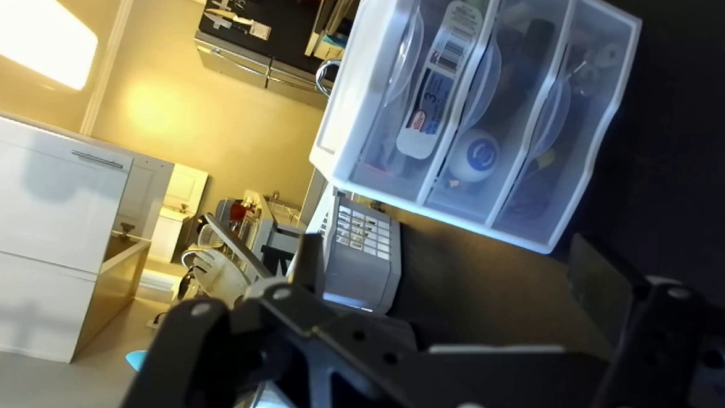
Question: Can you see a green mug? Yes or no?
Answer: No.

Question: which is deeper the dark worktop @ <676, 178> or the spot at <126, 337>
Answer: The spot at <126, 337>.

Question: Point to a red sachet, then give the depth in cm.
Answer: No red sachet in this image.

